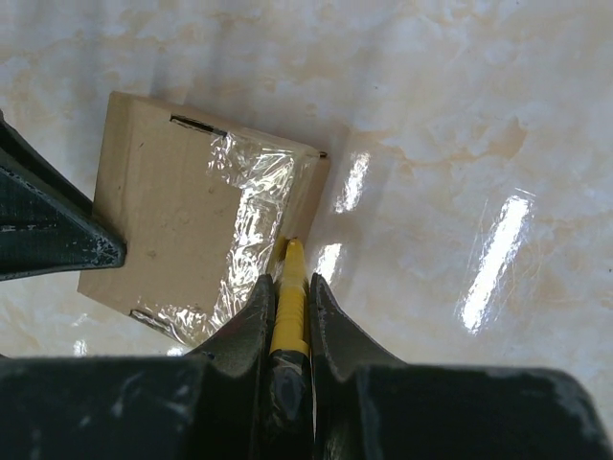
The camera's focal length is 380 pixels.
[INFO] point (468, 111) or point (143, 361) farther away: Point (468, 111).
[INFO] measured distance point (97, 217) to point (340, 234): 0.135 meters.
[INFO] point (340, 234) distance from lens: 0.225 meters.
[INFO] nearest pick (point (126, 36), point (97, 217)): Point (97, 217).
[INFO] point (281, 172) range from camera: 0.165 meters.
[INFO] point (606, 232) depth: 0.190 meters.
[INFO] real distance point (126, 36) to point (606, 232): 0.300 meters.
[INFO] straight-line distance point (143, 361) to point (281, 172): 0.135 meters.
